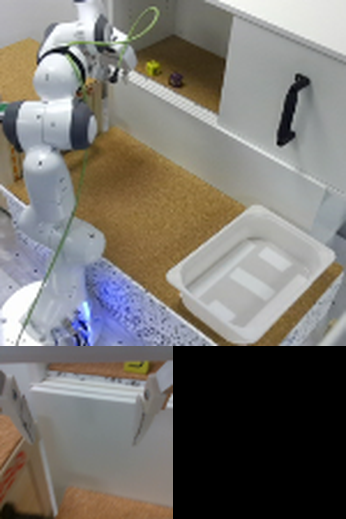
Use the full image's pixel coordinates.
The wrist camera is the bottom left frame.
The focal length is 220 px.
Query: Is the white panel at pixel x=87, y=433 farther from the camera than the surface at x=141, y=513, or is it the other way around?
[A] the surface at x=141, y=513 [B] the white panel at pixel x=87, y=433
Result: [A]
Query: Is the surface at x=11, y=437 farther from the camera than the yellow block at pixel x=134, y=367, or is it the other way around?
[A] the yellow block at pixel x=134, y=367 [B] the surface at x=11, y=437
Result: [A]
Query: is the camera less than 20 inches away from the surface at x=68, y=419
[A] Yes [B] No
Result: [A]
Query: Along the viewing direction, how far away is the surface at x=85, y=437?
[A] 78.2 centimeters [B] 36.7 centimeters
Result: [B]
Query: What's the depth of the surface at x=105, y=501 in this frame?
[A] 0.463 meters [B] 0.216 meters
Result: [A]
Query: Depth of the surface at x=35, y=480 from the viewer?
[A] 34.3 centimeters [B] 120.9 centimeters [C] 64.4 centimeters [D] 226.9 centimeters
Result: [A]
